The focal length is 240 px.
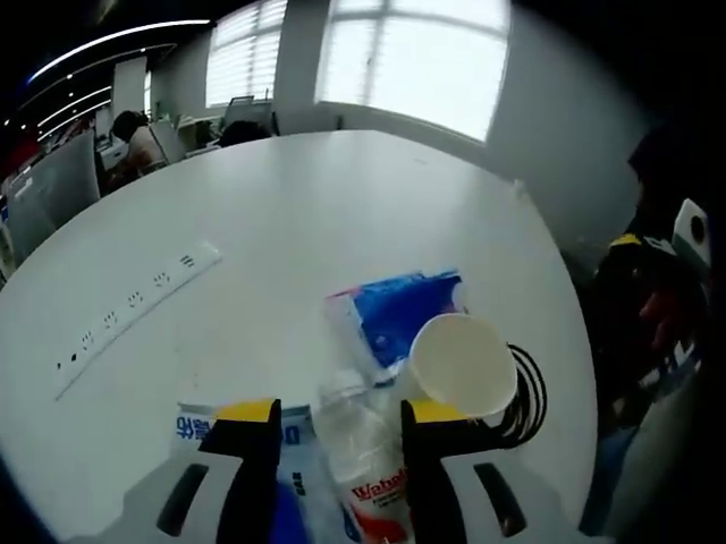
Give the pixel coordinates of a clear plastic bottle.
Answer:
(363, 459)

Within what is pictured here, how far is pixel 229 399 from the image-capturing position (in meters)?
0.16

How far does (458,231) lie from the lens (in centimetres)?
39.5

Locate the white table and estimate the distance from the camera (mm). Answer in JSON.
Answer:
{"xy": [284, 215], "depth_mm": 346}

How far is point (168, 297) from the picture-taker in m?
0.21

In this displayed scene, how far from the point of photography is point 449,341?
137 millimetres

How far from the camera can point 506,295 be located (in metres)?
0.29

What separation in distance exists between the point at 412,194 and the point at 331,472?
49.5 cm

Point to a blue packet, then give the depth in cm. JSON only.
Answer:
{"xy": [403, 317], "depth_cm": 20.1}

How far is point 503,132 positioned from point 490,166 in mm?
312

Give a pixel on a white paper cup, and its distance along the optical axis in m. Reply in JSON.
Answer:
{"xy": [463, 365], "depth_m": 0.130}

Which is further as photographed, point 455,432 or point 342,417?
point 342,417

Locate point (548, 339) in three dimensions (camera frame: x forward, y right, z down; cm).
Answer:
(24.3, 26.1, 7.7)

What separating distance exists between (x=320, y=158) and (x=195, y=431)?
2.115ft

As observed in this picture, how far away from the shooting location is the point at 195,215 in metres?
0.33

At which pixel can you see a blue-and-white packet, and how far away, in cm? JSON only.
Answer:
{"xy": [193, 431], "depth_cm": 12.6}

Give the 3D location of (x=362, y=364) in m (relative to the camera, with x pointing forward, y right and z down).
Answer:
(0.197, 0.005, 0.069)

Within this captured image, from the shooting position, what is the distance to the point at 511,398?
0.10m

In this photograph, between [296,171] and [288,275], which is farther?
[296,171]

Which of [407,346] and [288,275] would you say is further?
[288,275]

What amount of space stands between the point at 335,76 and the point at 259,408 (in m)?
2.69

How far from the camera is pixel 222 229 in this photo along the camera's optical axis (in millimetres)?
308

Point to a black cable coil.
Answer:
[530,397]
